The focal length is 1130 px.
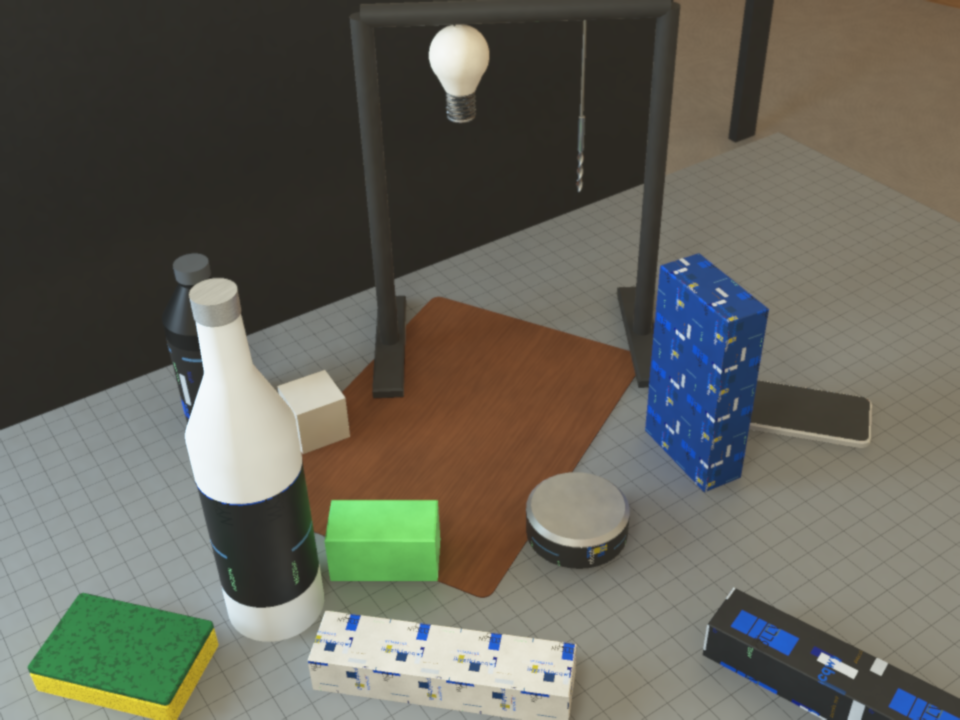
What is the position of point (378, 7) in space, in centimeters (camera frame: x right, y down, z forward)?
(-8.4, -29.1, 93.1)

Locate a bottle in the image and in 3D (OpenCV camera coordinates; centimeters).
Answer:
(250,479), at (-15.6, 8.1, 76.4)

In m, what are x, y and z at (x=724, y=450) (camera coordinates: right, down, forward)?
(0.209, 0.077, 0.963)

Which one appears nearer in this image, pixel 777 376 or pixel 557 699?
pixel 557 699

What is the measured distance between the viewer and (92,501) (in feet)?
3.257

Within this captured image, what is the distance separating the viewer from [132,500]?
0.993 metres

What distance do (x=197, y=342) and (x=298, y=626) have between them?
0.271 m

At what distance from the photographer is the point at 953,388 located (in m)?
1.089

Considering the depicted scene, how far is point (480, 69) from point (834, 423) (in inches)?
17.91

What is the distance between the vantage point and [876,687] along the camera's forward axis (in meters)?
0.780

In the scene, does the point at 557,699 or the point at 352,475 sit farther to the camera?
the point at 352,475

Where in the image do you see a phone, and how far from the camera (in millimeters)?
(812, 414), 1051 millimeters

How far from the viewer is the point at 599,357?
1136 millimetres

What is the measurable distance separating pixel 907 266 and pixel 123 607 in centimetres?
89.6

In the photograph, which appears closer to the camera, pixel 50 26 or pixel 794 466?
pixel 794 466

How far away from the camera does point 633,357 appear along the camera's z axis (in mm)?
1118

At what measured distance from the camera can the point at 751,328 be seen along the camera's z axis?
88.8cm

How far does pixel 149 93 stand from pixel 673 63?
0.594 m

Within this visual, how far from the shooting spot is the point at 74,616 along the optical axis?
856 mm
